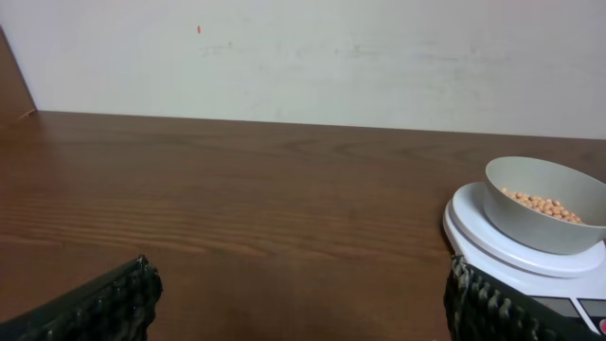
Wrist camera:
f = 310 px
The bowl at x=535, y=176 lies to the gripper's right.
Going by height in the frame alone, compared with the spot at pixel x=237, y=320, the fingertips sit higher.
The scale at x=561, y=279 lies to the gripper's right.
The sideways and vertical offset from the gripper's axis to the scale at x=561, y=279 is 23 centimetres to the right and 13 centimetres down.
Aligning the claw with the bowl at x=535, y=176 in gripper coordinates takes 27 centimetres to the right and 9 centimetres down.
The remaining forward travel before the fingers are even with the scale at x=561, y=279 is 13 centimetres.
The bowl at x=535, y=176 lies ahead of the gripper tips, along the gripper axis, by 24 centimetres.
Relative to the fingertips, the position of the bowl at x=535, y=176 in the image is higher.
